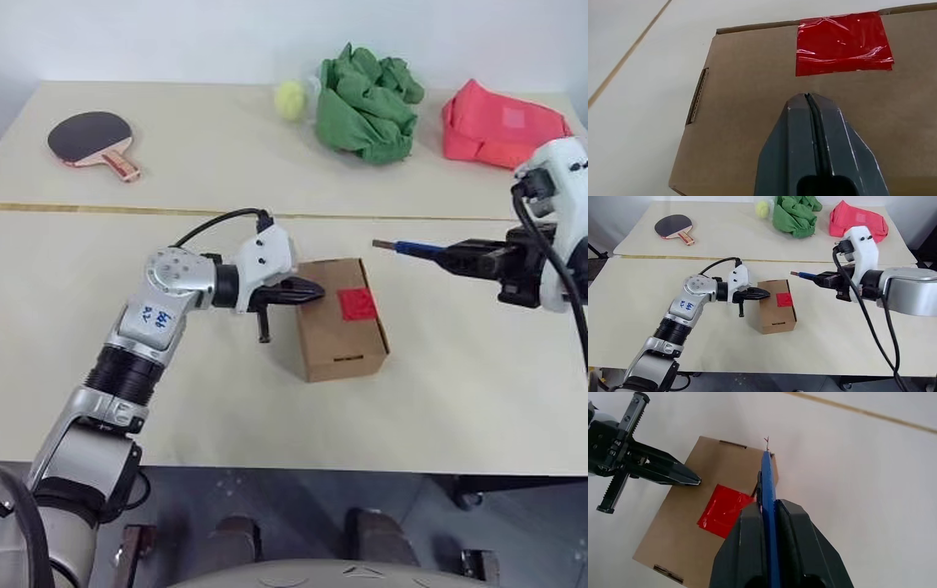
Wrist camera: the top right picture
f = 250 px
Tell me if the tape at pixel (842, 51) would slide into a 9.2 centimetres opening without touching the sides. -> Yes
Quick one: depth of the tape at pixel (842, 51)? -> 12 centimetres
